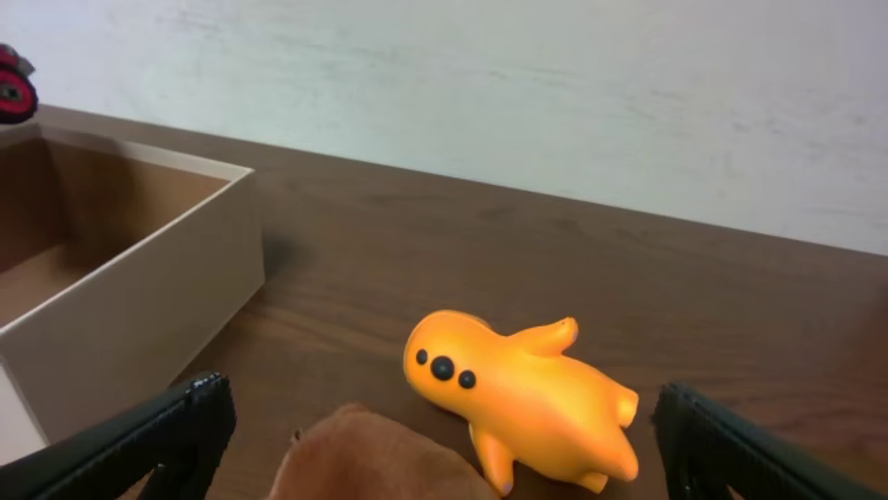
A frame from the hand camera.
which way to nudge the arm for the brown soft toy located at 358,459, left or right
left

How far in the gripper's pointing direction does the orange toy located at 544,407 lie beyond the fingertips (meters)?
0.108 meters

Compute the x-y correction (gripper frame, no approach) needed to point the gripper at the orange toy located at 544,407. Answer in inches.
right by 2.1 inches / down by 4.1 inches

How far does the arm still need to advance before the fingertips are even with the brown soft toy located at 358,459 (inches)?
2.6 inches

